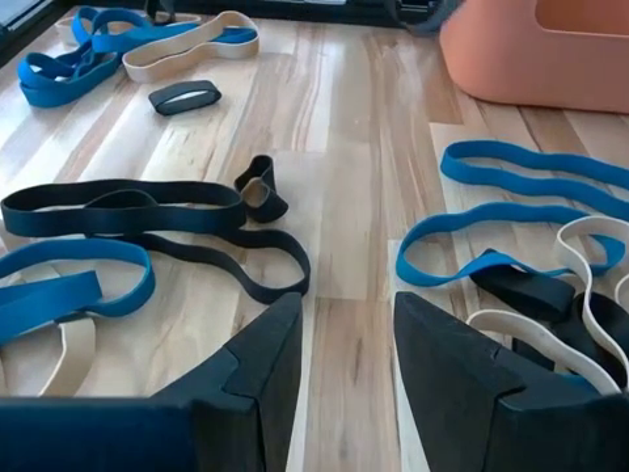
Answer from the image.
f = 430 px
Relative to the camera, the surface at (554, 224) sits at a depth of 29.2cm.
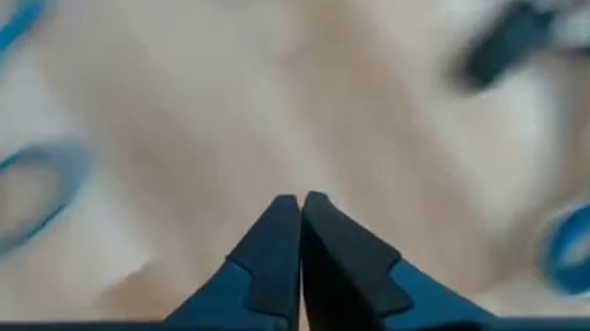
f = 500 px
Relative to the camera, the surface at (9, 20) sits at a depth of 22.9cm.
